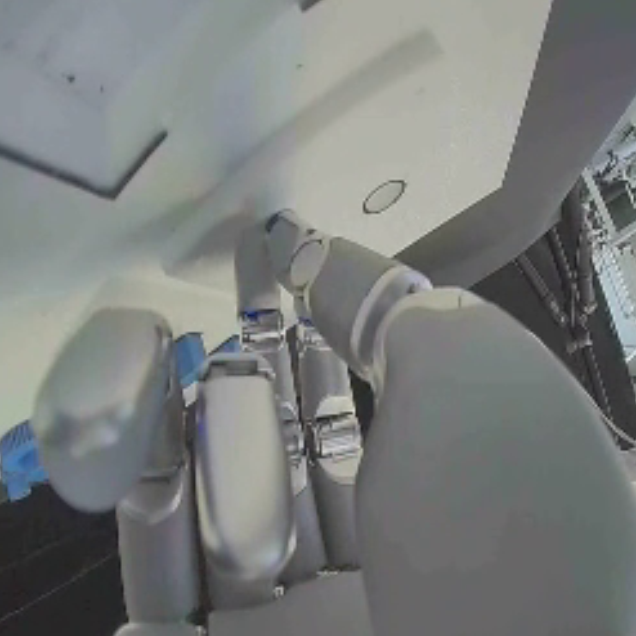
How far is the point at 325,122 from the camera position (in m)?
0.10

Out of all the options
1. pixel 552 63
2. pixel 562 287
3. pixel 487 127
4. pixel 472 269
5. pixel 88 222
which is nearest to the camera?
pixel 88 222

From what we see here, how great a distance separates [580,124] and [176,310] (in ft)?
0.91

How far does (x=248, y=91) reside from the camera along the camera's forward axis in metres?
0.08

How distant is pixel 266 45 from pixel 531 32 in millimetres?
101

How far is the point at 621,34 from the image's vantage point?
0.365 ft

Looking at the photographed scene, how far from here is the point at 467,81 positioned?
114mm

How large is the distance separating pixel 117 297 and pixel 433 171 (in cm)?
15.1

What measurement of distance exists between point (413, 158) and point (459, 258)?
274 millimetres

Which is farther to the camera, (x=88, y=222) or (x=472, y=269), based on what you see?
(x=472, y=269)

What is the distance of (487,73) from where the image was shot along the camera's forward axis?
114 millimetres

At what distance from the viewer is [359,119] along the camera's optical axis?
0.11 metres

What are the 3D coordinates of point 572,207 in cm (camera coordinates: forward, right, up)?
(52.1, 46.3, 18.0)

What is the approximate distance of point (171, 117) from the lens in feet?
0.20

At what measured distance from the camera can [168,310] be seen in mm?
155

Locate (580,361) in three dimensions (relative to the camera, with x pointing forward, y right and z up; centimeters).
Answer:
(54.8, 51.1, -6.0)

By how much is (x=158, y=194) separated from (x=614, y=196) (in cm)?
404.1

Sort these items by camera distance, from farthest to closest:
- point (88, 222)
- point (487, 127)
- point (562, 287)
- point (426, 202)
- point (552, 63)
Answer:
1. point (562, 287)
2. point (426, 202)
3. point (487, 127)
4. point (552, 63)
5. point (88, 222)

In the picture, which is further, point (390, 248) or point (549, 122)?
point (390, 248)

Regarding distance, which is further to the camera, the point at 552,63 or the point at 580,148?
the point at 580,148

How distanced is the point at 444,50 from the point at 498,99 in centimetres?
5.4

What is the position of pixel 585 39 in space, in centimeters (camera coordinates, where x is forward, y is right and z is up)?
(11.0, 11.5, 10.8)

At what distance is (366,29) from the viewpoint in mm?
80
